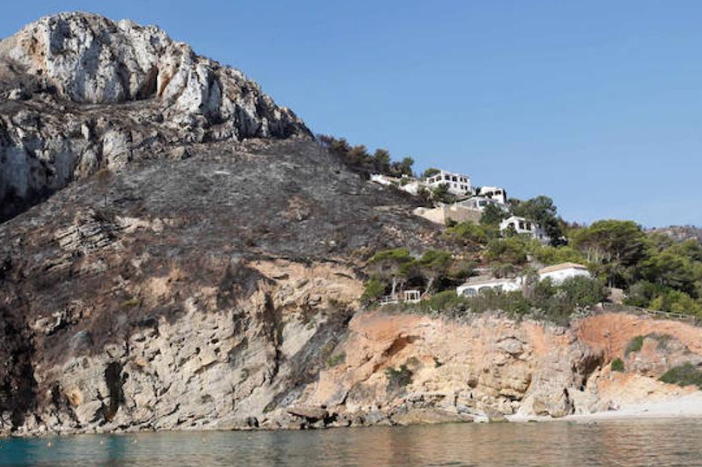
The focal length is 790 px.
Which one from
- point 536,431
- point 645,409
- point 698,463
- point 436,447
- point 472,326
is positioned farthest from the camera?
point 472,326

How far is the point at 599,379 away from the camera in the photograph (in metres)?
72.0

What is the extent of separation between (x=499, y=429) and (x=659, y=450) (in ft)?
71.5

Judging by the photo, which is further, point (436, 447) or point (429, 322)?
point (429, 322)

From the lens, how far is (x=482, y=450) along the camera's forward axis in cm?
4225

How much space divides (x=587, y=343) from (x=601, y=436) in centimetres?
2544

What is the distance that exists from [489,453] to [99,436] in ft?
163

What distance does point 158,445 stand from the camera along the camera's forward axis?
59353 mm

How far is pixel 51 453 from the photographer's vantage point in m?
55.4

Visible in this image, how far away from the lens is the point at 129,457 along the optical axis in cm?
4917

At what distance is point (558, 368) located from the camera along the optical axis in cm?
7216

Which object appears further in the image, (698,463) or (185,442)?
(185,442)

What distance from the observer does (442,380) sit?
78.0m

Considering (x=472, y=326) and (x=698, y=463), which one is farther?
(x=472, y=326)

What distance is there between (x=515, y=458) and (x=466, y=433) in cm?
1861

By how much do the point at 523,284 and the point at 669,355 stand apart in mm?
16179

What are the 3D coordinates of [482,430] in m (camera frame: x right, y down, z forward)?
(9.58, 14.49, 58.56)

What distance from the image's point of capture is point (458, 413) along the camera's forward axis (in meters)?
72.8

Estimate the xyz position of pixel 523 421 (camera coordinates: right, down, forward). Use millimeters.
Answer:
(14387, 15771, 66816)

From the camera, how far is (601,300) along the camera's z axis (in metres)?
75.6

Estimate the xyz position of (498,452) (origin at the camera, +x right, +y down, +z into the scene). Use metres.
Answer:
(7.44, 11.13, 40.39)

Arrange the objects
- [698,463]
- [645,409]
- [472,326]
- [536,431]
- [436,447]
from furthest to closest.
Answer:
1. [472,326]
2. [645,409]
3. [536,431]
4. [436,447]
5. [698,463]

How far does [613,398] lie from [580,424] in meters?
12.7
